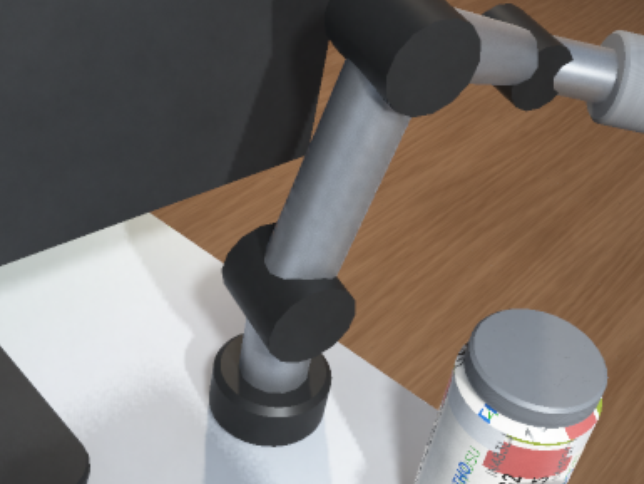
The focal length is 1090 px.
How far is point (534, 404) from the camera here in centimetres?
51.7

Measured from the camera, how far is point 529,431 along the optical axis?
526mm

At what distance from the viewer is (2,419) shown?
2.089 ft

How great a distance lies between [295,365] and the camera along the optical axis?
2.097 ft

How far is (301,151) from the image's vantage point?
2.307 ft

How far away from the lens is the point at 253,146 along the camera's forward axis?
66.8cm

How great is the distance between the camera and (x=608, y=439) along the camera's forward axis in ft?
5.178

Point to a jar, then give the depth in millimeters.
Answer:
[504,444], 531 millimeters

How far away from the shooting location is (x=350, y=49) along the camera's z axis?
1.756ft

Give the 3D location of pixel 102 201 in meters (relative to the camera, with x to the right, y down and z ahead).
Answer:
(-0.120, -0.022, 0.610)

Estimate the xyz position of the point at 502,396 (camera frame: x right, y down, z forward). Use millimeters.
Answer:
(87, 74, 520)
